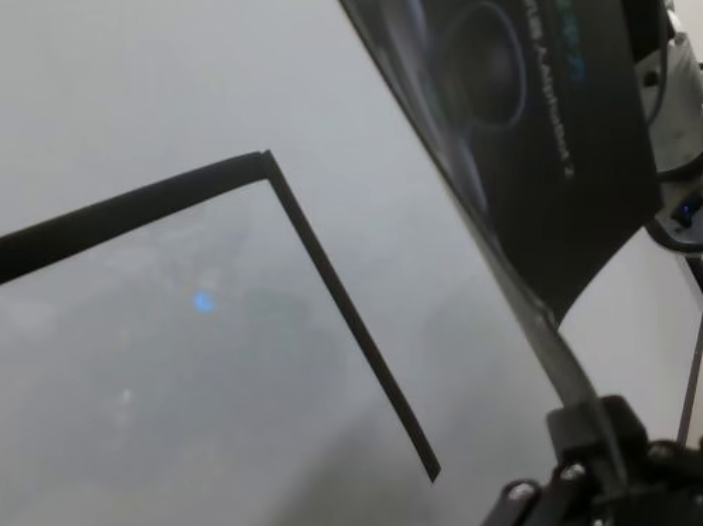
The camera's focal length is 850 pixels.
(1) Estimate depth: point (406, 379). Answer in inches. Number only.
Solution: 20.2
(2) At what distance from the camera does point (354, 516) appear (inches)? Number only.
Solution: 16.7
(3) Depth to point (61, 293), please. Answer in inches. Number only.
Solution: 13.3
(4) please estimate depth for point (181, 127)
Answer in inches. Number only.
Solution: 17.1
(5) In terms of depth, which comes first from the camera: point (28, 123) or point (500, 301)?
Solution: point (28, 123)
